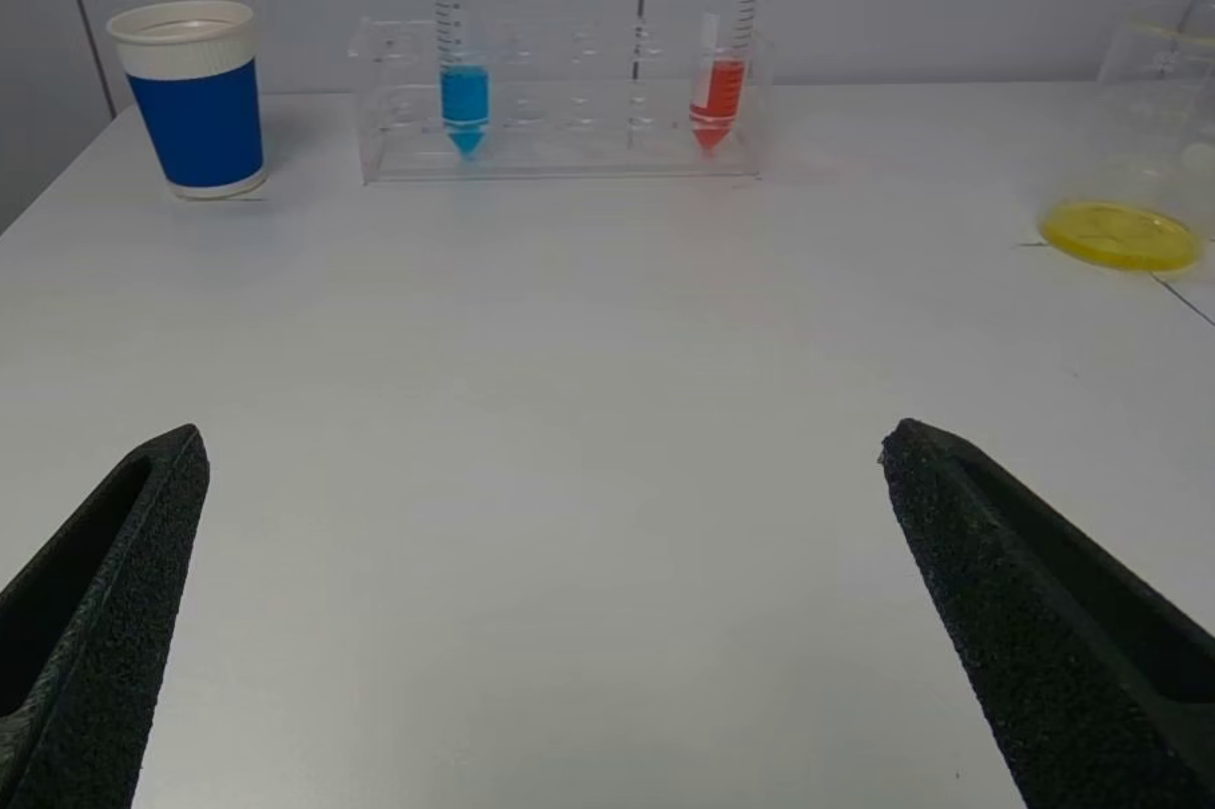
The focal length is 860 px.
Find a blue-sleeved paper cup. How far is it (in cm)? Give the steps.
Position in the image: (184, 42)
Edges: (137, 103), (257, 95)
Span in the image = sqrt((257 - 137)**2 + (103 - 95)**2) = 120 px
Physical span ~ 6.4 cm
Depth = focal length * physical span / span in the image = 860 * 6.4 / 120 = 45.9 cm
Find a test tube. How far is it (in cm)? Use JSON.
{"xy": [463, 75], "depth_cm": 50.1}
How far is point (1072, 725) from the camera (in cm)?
8.0
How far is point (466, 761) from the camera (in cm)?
23.0
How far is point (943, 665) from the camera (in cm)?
24.8
